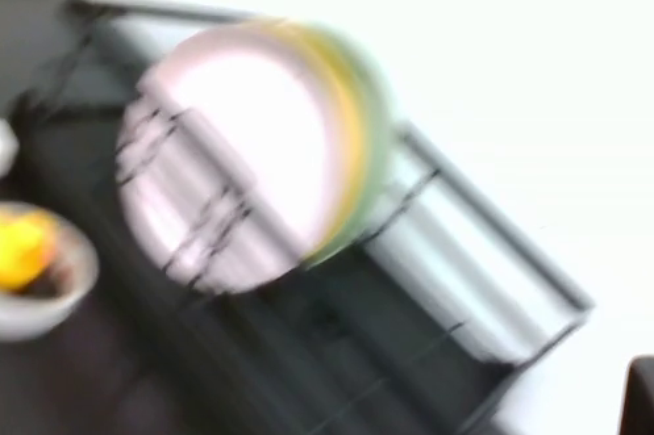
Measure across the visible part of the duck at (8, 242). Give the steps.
Real size ≈ 5.4 cm
Edge pixels: (5, 292), (10, 212)
Size in pixels = √((10 - 5)² + (292 - 212)²) = 80 px
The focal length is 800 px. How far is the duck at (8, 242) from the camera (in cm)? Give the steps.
Distance from the camera = focal length · real size / size in pixels = 800 · 5.4 / 80 = 54.0 cm
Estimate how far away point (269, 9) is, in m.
0.84
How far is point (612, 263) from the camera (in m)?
0.70
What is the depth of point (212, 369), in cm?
54.2
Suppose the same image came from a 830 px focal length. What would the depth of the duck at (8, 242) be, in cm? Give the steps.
Distance from the camera = focal length · real size / size in pixels = 830 · 5.4 / 80 = 56.0 cm
